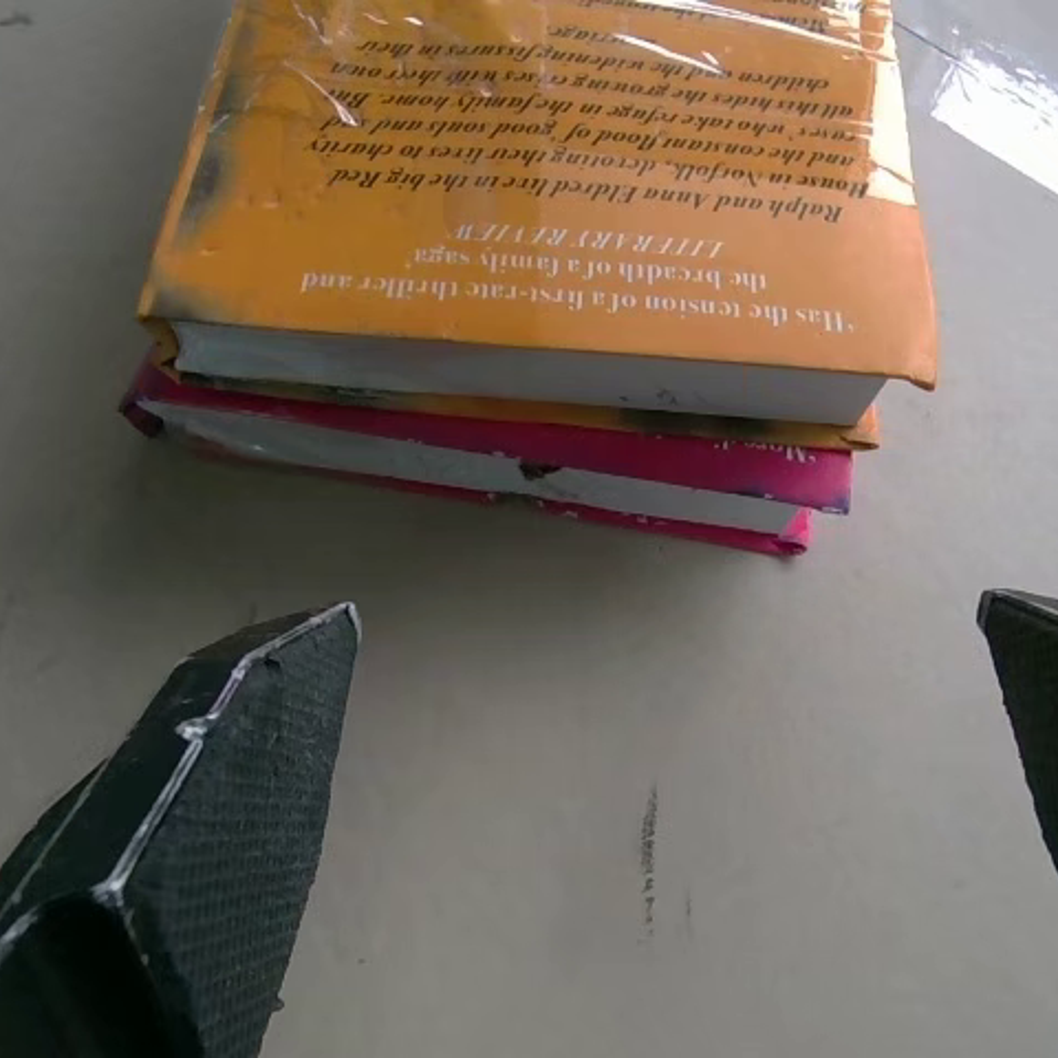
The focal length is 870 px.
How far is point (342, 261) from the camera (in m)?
0.15
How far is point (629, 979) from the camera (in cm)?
16.4
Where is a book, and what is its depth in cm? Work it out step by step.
Location: (613, 203)
Endpoints: (168, 211), (918, 211)
Size in pixels = 918 - 168 = 750 px
Actual size ≈ 13.6 cm
Distance = focal length * actual size / size in pixels = 870 * 13.6 / 750 = 15.8 cm
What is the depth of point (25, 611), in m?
0.18
